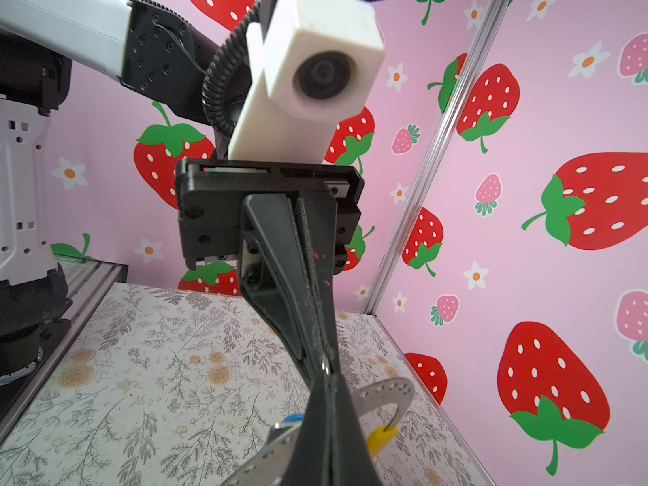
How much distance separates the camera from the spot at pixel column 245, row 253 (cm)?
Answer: 14.2 centimeters.
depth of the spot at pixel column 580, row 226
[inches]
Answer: 18.7 inches.
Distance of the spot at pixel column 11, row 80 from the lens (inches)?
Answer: 10.7 inches.
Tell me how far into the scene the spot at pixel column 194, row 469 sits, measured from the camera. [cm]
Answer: 36.6 centimeters.
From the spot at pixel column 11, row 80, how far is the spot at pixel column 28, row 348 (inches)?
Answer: 12.5 inches.
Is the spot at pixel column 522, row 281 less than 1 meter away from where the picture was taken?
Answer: Yes.
